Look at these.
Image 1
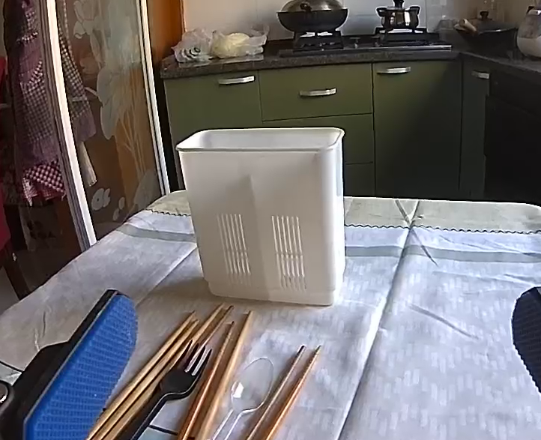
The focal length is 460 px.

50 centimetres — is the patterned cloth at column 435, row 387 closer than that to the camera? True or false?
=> True.
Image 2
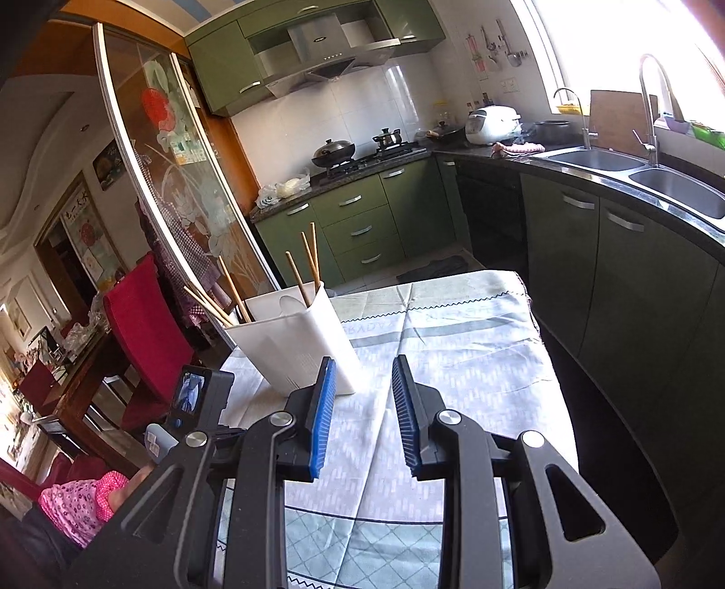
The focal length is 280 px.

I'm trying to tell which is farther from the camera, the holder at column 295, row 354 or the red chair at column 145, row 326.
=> The red chair.
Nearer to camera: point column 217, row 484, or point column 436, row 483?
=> Point column 217, row 484.
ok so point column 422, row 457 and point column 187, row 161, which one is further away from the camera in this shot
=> Point column 187, row 161.
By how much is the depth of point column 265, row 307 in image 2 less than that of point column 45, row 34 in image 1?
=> 53.0 centimetres.
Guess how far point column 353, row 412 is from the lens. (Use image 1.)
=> 31.1 centimetres.
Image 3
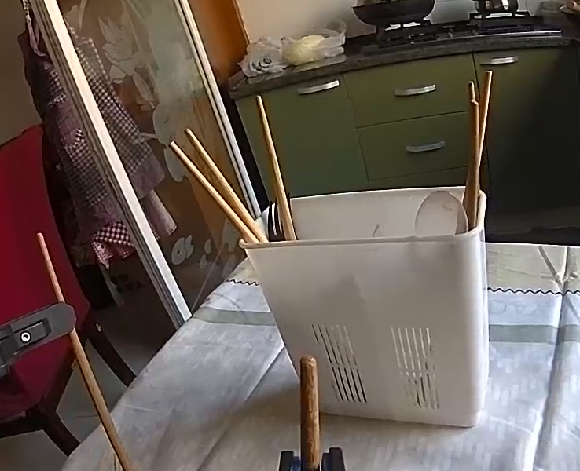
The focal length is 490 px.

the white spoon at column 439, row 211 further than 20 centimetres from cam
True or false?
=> True.
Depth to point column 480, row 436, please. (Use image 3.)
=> 29.5 centimetres.
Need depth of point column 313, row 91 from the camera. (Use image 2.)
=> 172.5 centimetres.
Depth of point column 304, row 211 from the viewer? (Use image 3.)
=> 33.1 centimetres.
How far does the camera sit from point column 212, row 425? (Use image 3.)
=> 38.1 centimetres.
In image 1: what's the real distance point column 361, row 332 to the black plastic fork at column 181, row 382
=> 15.8 centimetres.
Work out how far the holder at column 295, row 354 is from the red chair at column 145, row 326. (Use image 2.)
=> 100.8 centimetres.
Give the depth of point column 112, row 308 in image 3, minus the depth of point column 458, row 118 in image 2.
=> 48.2 centimetres.
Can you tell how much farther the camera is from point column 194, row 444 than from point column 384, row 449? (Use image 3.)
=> 5.6 centimetres.
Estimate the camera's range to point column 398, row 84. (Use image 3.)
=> 165.5 centimetres.
